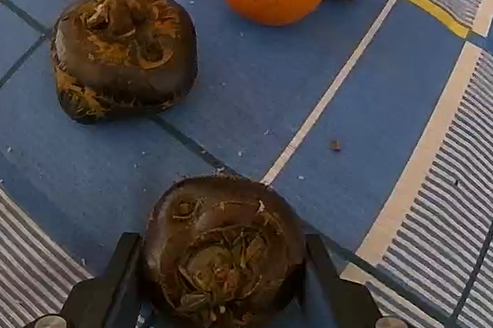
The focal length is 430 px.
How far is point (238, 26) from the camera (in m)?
0.15
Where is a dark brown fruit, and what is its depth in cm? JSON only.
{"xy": [221, 256], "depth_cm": 10.0}
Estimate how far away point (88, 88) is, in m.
0.12
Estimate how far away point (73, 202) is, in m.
0.12
